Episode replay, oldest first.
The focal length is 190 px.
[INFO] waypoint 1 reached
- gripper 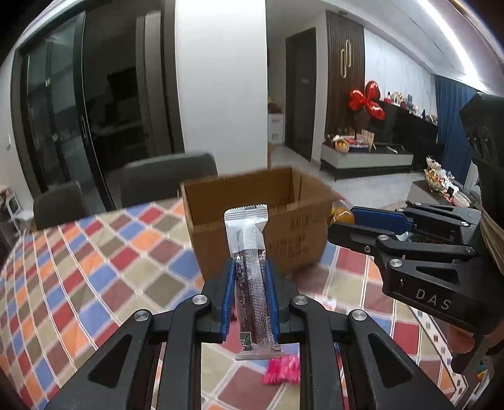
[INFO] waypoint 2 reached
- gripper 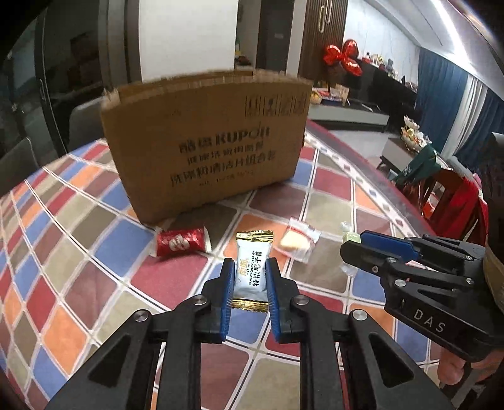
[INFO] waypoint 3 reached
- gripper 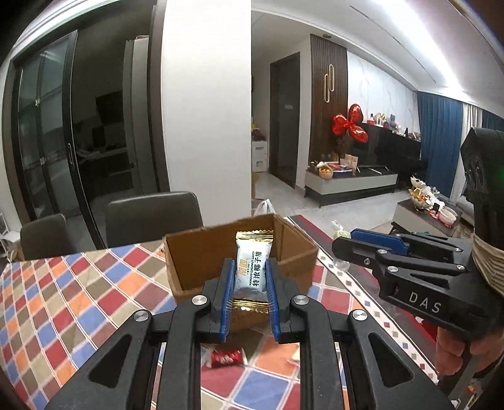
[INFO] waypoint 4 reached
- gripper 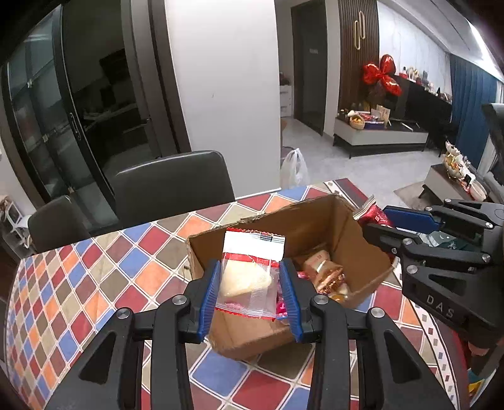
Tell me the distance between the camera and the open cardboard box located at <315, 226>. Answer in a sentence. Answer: The distance from the camera to the open cardboard box located at <315, 226> is 1.0 ft.
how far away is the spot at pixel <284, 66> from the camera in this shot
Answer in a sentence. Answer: In camera coordinates, the spot at pixel <284, 66> has a depth of 8.7 ft.
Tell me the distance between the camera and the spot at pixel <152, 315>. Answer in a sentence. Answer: The scene depth at the spot at pixel <152, 315> is 0.2 ft.
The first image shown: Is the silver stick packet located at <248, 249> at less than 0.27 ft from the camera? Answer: No.
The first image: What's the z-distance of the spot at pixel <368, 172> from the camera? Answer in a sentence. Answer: The spot at pixel <368, 172> appears at a camera distance of 7.5 ft.
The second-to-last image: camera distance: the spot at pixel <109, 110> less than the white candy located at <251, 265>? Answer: No.
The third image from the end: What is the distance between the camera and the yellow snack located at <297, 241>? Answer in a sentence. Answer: The distance between the lens and the yellow snack located at <297, 241> is 0.7 ft.
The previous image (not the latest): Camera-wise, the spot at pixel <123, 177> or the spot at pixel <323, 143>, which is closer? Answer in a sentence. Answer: Of the spot at pixel <123, 177> and the spot at pixel <323, 143>, the one in front from the camera's view is the spot at pixel <323, 143>.
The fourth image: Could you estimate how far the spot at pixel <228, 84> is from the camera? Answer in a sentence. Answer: The z-distance from the camera to the spot at pixel <228, 84> is 3.0 ft.
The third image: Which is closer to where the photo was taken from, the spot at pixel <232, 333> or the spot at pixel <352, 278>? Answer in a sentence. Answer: When the spot at pixel <232, 333> and the spot at pixel <352, 278> are compared by distance to the camera, the closer is the spot at pixel <232, 333>.
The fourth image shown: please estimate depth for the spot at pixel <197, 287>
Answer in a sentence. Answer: Along the camera's viewing axis, the spot at pixel <197, 287> is 0.3 ft out.
